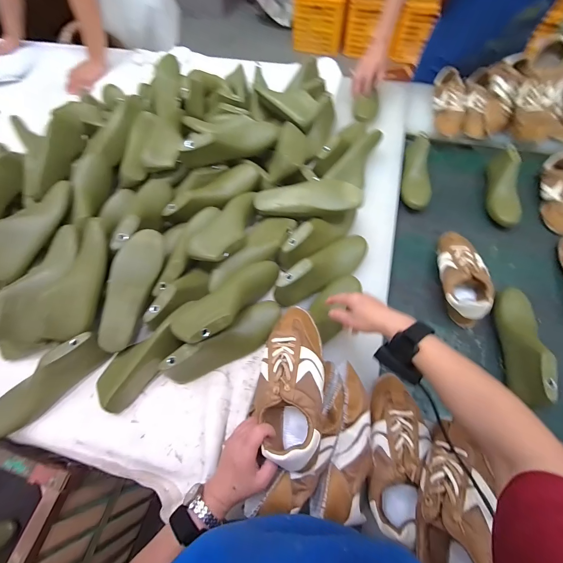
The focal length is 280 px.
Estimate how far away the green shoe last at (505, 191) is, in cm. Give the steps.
Opposite edges: (508, 145), (509, 228)
Physical span across the line of sight ≈ 22.8 cm
Apparent span = √((509 - 508)² + (228 - 145)²) = 83 px
Depth = focal length · physical span / apparent span = 280 · 22.8 / 83 = 76.9 cm
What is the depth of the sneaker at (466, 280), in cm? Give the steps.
Opposite edges: (449, 231), (471, 327)
Physical span across the line of sight ≈ 23.4 cm
Apparent span = √((471 - 449)² + (327 - 231)²) = 98 px
Depth = focal length · physical span / apparent span = 280 · 23.4 / 98 = 66.9 cm
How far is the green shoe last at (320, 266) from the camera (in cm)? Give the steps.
Opposite edges: (274, 295), (367, 245)
Physical span across the line of sight ≈ 23.6 cm
Apparent span = √((367 - 274)² + (295 - 245)²) = 106 px
Depth = focal length · physical span / apparent span = 280 · 23.6 / 106 = 62.3 cm
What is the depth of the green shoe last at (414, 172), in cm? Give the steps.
Opposite edges: (418, 134), (418, 211)
Physical span across the line of sight ≈ 22.1 cm
Apparent span = 211 - 134 = 77 px
Depth = focal length · physical span / apparent span = 280 · 22.1 / 77 = 80.4 cm
